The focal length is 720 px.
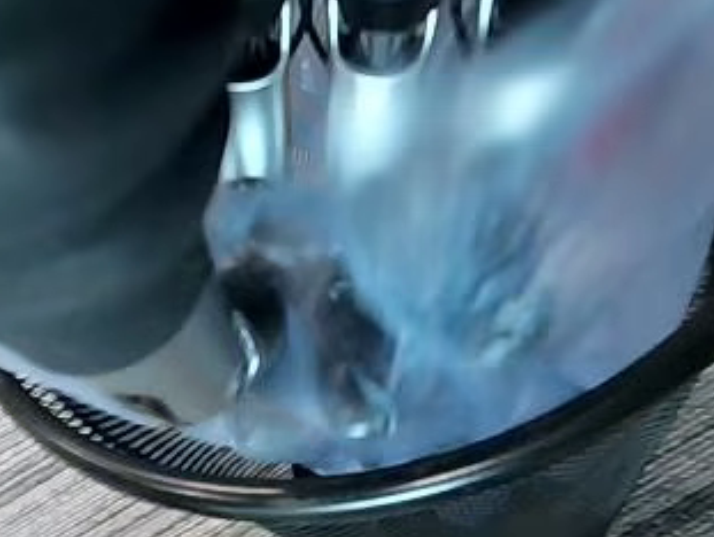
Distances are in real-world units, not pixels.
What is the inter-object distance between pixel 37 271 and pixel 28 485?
1.460 feet

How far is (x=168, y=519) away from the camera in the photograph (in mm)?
423

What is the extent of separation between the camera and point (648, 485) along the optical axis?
406 mm

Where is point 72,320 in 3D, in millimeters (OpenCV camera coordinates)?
(-35, 6, 85)

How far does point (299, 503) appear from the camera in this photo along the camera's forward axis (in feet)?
0.555

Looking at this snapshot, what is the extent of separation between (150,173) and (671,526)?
0.397 m

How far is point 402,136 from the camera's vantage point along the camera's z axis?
0.466 ft

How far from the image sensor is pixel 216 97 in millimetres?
77

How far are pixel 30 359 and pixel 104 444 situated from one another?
0.380 ft

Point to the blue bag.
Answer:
(554, 219)

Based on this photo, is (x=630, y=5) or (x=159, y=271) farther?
(x=630, y=5)

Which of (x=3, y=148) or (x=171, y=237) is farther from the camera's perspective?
(x=171, y=237)

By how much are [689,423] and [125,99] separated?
0.419 meters

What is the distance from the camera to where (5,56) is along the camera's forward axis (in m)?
0.051

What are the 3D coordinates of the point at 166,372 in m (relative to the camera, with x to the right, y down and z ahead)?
(-0.030, 0.016, 0.109)

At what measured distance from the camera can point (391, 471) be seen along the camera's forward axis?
0.553ft

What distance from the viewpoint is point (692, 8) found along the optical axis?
125 mm
